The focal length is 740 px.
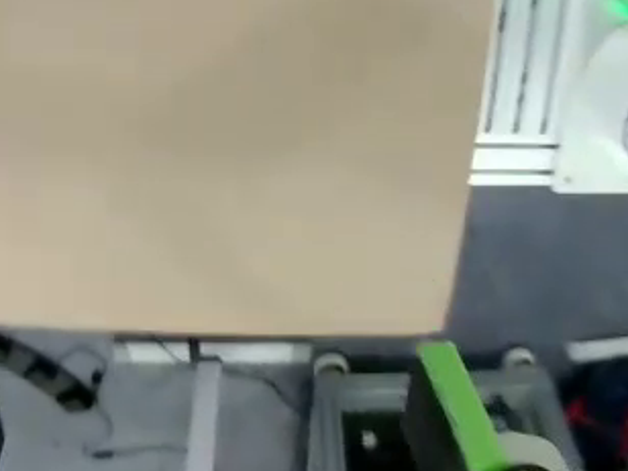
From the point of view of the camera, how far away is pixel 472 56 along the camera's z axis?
1.732 ft

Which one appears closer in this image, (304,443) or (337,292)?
(337,292)

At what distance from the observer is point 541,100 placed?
2.329 ft

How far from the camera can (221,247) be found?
61.7cm

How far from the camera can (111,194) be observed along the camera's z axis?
1.911 feet

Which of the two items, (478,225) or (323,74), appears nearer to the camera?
(323,74)

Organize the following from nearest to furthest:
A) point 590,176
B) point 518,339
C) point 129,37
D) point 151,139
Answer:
point 129,37
point 151,139
point 590,176
point 518,339

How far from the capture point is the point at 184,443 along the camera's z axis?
209.5cm

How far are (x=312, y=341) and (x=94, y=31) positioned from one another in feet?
4.768

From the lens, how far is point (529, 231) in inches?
69.96

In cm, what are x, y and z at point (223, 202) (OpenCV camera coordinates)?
(-7.2, -2.6, 59.1)

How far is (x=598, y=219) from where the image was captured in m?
1.774

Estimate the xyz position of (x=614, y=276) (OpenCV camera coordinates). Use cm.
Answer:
(80.5, 12.0, 187.8)

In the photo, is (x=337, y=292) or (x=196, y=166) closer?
(x=196, y=166)

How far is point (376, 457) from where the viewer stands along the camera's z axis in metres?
1.729

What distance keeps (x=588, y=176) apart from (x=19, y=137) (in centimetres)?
55.1

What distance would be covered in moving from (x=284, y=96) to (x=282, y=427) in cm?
166.2

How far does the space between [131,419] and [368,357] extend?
0.696 metres

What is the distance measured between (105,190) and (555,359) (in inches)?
68.25

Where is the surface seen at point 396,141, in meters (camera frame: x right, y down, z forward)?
(0.064, -0.071, 0.566)

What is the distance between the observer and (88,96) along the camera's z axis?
53.2 cm

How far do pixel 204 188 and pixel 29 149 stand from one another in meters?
0.144

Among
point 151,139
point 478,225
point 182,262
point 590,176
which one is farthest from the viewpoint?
point 478,225
